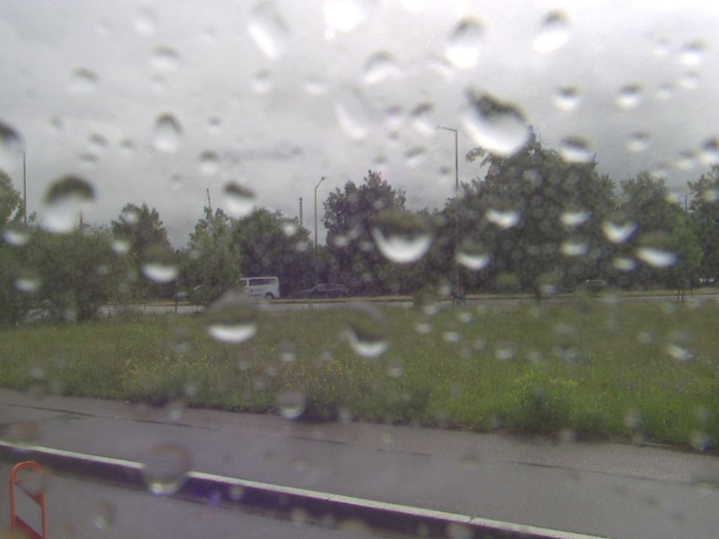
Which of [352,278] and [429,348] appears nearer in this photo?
[429,348]

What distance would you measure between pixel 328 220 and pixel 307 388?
60387 mm

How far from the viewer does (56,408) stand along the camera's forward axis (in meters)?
8.69

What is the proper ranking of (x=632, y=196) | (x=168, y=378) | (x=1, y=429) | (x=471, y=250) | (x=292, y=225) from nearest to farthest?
(x=1, y=429)
(x=168, y=378)
(x=292, y=225)
(x=471, y=250)
(x=632, y=196)

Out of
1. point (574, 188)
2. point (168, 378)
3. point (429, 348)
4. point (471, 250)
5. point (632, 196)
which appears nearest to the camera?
point (168, 378)

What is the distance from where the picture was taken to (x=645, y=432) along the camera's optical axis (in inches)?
265

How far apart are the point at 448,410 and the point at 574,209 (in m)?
37.2

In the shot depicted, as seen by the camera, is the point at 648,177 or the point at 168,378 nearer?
the point at 168,378

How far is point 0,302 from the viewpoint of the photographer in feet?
69.5

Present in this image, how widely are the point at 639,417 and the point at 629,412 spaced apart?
0.50ft

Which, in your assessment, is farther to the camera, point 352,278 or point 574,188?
point 352,278

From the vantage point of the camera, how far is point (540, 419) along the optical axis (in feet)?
22.9

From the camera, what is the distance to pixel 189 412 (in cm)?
831

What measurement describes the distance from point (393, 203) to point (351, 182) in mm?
4343

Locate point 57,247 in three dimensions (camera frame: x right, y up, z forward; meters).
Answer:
(-9.38, 0.67, 22.60)

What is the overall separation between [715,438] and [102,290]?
20.9 meters

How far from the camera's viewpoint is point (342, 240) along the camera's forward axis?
225ft

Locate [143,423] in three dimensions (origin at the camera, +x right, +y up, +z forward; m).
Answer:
(-2.58, -1.78, 8.76)

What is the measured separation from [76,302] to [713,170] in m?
76.2

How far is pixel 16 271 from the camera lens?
21.3 meters

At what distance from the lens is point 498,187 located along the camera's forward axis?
44.7 meters

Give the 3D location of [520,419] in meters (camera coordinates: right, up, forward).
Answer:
(1.47, -1.33, 7.06)

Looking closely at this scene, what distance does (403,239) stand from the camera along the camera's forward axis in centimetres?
6890
